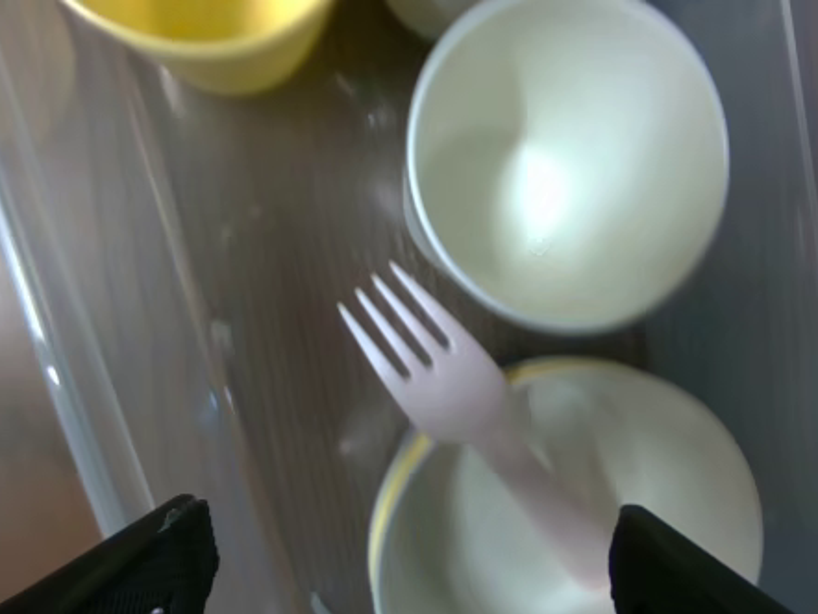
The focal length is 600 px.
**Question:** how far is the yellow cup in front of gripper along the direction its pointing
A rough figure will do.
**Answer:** 6 centimetres

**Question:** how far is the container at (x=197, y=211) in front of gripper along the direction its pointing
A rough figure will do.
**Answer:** 13 centimetres

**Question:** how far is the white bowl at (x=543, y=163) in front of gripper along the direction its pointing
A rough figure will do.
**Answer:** 15 centimetres

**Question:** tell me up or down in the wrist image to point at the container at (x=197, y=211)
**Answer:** up

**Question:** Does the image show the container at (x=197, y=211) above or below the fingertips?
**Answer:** above

